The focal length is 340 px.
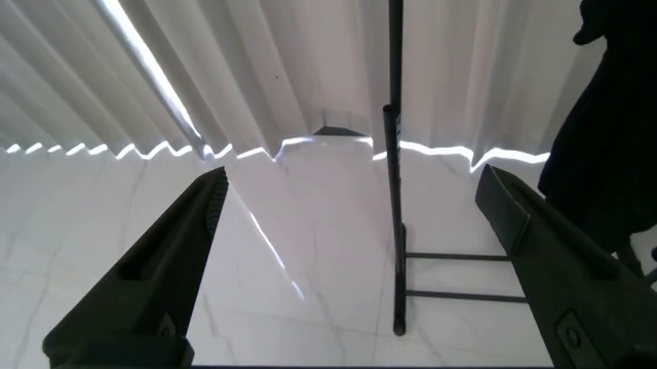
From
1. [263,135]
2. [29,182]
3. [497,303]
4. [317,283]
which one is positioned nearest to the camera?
[497,303]

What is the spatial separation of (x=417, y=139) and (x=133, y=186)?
4.657ft

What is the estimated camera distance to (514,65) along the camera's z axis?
1.208 metres

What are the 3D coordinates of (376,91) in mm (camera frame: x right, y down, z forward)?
(208, -396, 1398)

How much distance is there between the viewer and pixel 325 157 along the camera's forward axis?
5.259ft

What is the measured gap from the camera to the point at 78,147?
1946 millimetres

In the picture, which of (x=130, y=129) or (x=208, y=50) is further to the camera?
(x=130, y=129)

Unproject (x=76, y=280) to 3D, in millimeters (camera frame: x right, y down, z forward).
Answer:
(-1043, 393, 1384)

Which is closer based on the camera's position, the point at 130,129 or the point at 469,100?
the point at 469,100

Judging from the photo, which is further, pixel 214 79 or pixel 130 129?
pixel 130 129

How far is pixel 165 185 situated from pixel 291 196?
0.661 metres

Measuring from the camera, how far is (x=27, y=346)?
1224 mm

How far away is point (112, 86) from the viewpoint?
1520mm

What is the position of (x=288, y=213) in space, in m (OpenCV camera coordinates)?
(-0.159, 0.117, 1.432)

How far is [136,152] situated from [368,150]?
1.277 metres

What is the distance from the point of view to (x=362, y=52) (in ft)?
4.111

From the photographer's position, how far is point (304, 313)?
1150mm

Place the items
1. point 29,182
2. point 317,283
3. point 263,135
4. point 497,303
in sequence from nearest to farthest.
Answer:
point 497,303 → point 317,283 → point 263,135 → point 29,182

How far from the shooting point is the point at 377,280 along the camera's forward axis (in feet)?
3.887

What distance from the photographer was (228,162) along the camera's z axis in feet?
5.508

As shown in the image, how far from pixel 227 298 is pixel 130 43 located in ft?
3.396

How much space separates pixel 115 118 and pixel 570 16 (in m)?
1.930

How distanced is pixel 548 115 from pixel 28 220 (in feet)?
8.052
